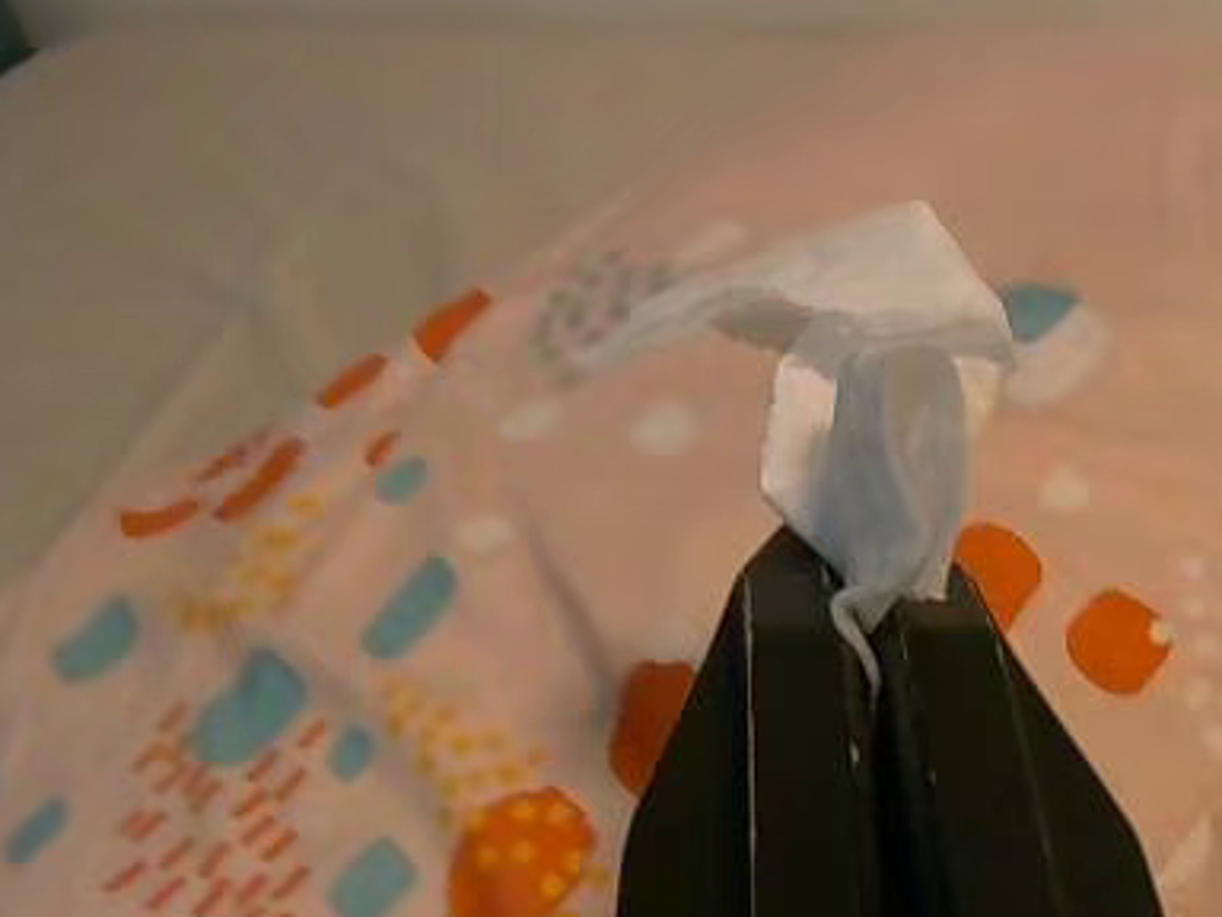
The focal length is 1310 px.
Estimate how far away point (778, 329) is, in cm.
11.0
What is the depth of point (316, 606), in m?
0.320
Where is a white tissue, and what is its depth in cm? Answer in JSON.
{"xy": [892, 339], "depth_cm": 9.8}
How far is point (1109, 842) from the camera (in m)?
0.072
